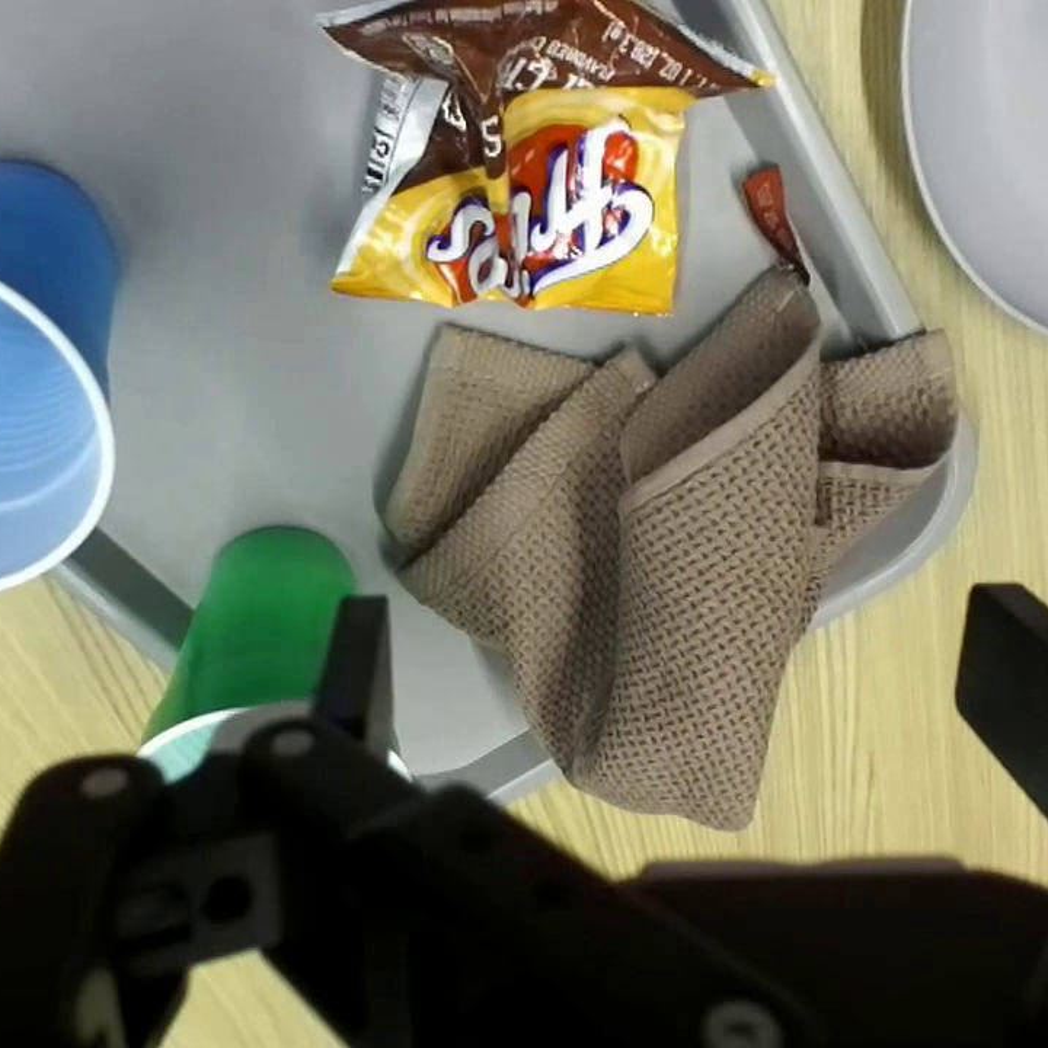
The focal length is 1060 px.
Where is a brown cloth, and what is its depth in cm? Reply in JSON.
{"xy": [625, 514], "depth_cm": 35.3}
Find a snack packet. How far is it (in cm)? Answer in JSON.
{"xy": [542, 89], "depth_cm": 29.5}
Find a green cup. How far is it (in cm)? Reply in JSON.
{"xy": [251, 660], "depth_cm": 32.0}
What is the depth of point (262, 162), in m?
0.33
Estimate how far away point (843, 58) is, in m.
0.34
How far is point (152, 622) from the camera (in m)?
0.41
